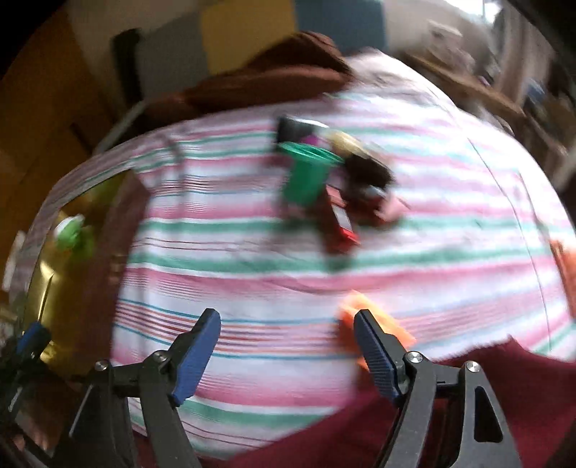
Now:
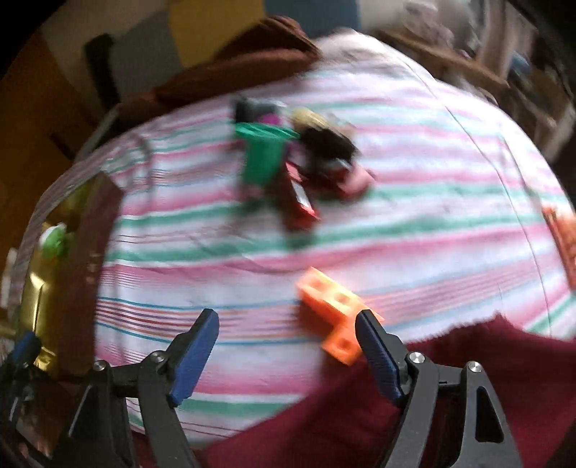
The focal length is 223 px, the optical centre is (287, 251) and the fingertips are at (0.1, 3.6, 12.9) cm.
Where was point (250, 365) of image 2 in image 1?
[287, 379]
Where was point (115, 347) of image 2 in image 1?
[137, 352]
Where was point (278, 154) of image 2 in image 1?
[321, 176]
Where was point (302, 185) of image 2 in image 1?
[344, 210]
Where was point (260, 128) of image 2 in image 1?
[305, 149]
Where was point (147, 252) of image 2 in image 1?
[178, 259]
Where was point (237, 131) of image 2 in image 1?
[283, 148]
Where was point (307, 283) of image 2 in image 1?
[347, 304]
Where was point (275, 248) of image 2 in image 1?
[316, 268]
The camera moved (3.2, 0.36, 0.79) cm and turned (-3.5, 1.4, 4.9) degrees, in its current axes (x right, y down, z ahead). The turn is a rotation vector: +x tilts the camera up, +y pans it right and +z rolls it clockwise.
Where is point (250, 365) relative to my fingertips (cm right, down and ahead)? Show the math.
Match in image 1: (287, 379)
Lens distortion: too large to triangulate
Depth by eye: about 14.8 cm
Right of the camera: about -2.7 cm
Down from the camera: about 8.5 cm
From the fingertips = (right, down, depth) - fingertips = (-2.7, 8.5, 14.8) - (0.1, 3.6, 12.9) = (-2.8, 4.9, 1.9) cm
If I closed now, would that point be between the fingertips? no
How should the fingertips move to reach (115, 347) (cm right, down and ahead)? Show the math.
Match in image 1: (137, 352)
Lens distortion: too large to triangulate
Depth by eye: about 16.3 cm
Right of the camera: about -17.8 cm
Down from the camera: about 9.9 cm
From the fingertips = (right, down, depth) - fingertips = (-17.8, 9.9, 16.3) - (0.1, 3.6, 12.9) = (-17.9, 6.3, 3.4) cm
If I closed now, would that point be between the fingertips? no
